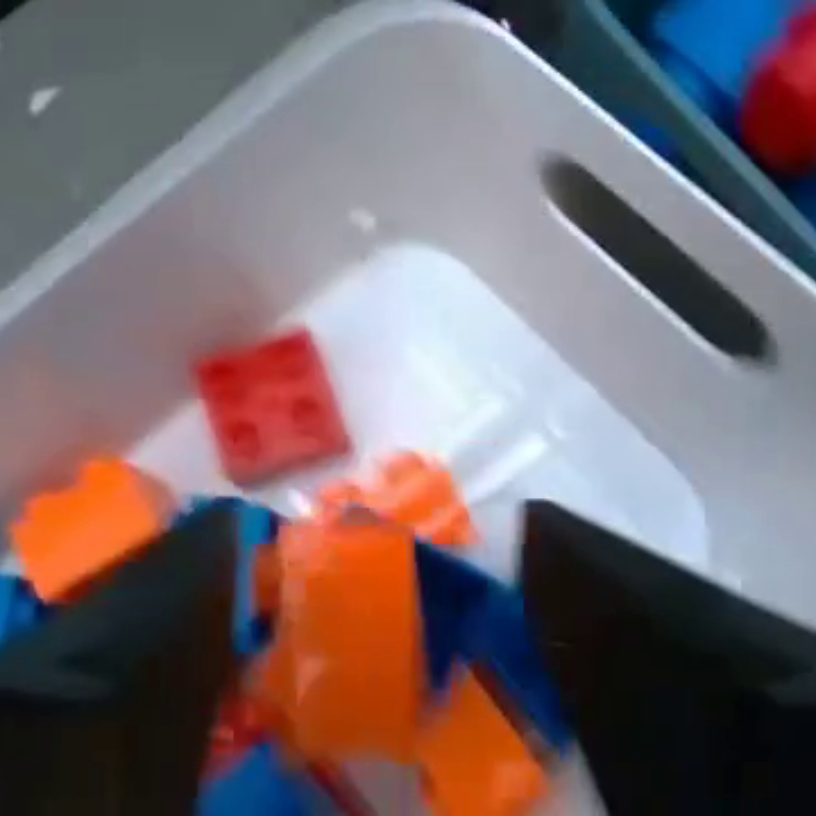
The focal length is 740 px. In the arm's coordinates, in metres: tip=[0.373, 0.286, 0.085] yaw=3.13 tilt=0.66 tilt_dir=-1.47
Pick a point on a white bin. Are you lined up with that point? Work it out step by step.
White bin: pixel (715, 463)
Where the gripper would land if lowered straight down: (380, 561)
Error right in the image ~ 0.079 m
Error up in the image ~ 0.026 m
Image right, in the arm's axes = (cos(yaw), sin(yaw)) = (cos(3.13), sin(3.13)) = (-1.000, 0.012)
Image up, in the arm's axes = (-sin(yaw), cos(yaw)) = (-0.012, -1.000)
Move = error right * image right + error up * image up = 0.079 * (-1.000, 0.012) + 0.026 * (-0.012, -1.000) = (-0.079, -0.025) m
New position = tip + move = (0.373, 0.286) + (-0.079, -0.025) = (0.294, 0.261) m
Distance to move = sqrt((-0.079)**2 + (-0.025)**2) = 0.083 m
Lined up (within 0.02 m)? 0.083 >= 0.02, so no
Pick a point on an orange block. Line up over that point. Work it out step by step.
Orange block: pixel (352, 635)
Where the gripper would land if lowered straight down: (380, 561)
Error right in the image ~ -0.005 m
Error up in the image ~ -0.013 m
Image right, in the arm's axes = (cos(yaw), sin(yaw)) = (cos(3.13), sin(3.13)) = (-1.000, 0.012)
Image up, in the arm's axes = (-sin(yaw), cos(yaw)) = (-0.012, -1.000)
Move = error right * image right + error up * image up = -0.005 * (-1.000, 0.012) + (-0.013) * (-0.012, -1.000) = (0.005, 0.013) m
New position = tip + move = (0.373, 0.286) + (0.005, 0.013) = (0.378, 0.299) m
Distance to move = sqrt(0.005**2 + 0.013**2) = 0.014 m
Lined up already (within 0.02 m)? 0.014 < 0.02, so yes
